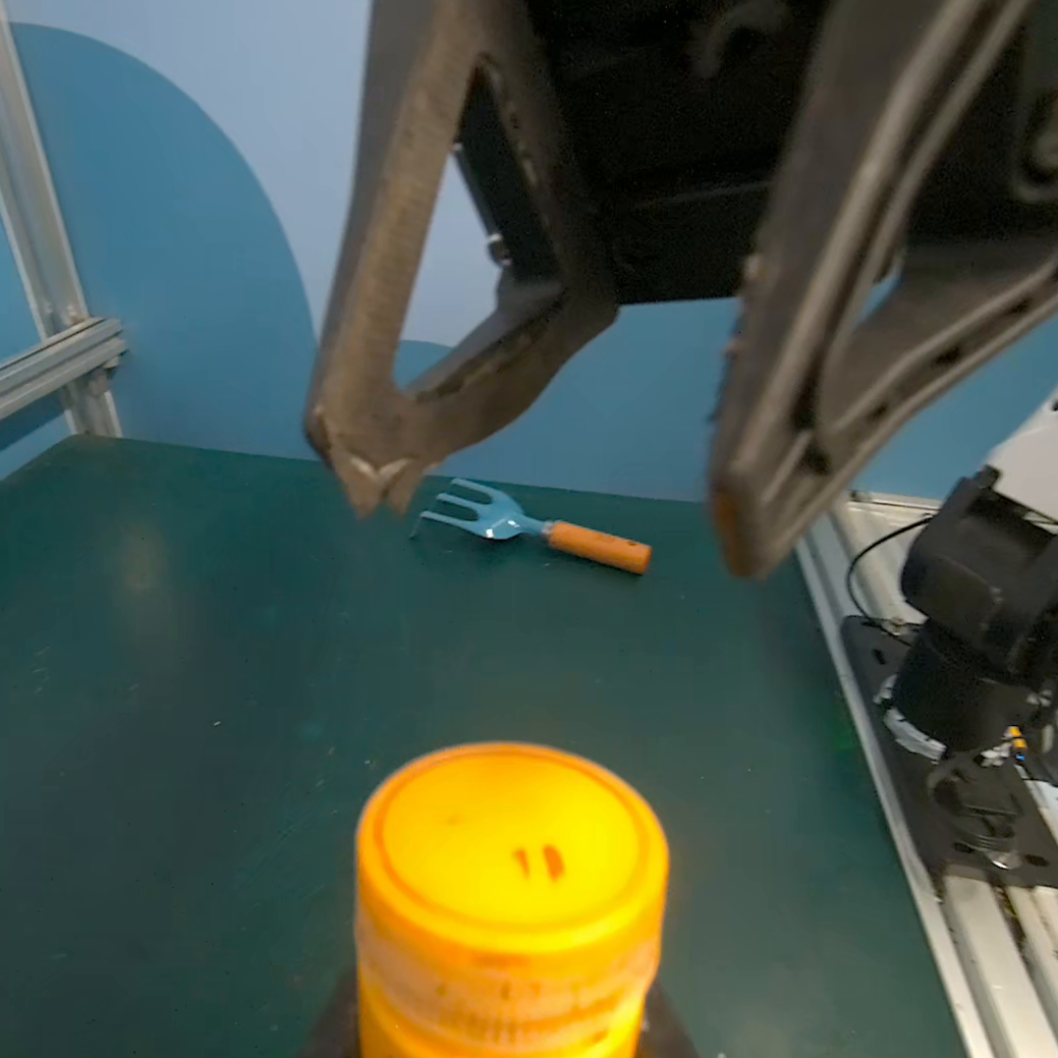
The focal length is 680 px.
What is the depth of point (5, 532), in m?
0.541
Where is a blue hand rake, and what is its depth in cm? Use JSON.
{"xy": [495, 520], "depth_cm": 55.4}
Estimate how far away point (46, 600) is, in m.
0.479
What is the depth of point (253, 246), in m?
0.608
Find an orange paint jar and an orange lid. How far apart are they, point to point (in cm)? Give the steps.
Orange paint jar: at (504, 1022), depth ≈ 6.2 cm
Orange lid: at (510, 855), depth ≈ 6.8 cm
Gap across the image ≈ 1.2 cm
Depth gap = 6.8 − 6.2 = 0.6 cm
Straight-line distance = √(gap across the image² + depth gap²) = √(1.2² + 0.6²) = 1.3 cm
